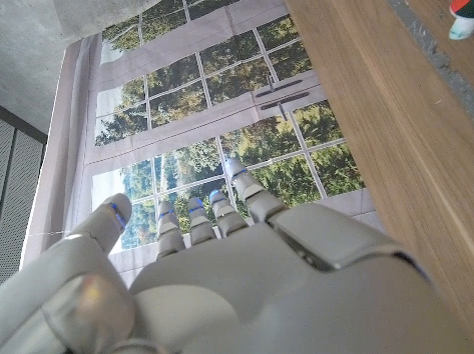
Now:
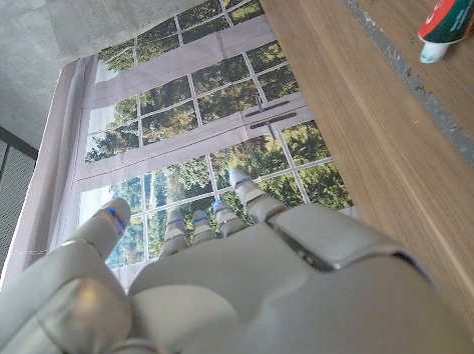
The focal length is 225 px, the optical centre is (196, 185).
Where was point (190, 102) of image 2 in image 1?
[199, 82]
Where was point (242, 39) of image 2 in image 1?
[252, 14]
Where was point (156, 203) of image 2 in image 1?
[167, 185]
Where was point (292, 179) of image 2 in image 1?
[303, 161]
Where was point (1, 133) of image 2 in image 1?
[8, 117]
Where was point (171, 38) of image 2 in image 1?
[178, 14]
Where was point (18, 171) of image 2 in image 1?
[27, 155]
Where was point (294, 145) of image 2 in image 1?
[306, 126]
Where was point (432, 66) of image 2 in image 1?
[461, 42]
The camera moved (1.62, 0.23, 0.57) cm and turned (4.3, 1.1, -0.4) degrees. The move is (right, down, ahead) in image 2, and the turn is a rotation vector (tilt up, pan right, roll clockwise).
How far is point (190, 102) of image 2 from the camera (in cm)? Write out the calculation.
Same point in image 1: (199, 82)
Lens distortion: small, but non-square pixels can throw off triangulation
Estimated depth ≈ 72.8 cm
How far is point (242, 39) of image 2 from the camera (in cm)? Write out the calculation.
Same point in image 1: (252, 14)
Lens distortion: small, but non-square pixels can throw off triangulation
Estimated depth ≈ 79.4 cm
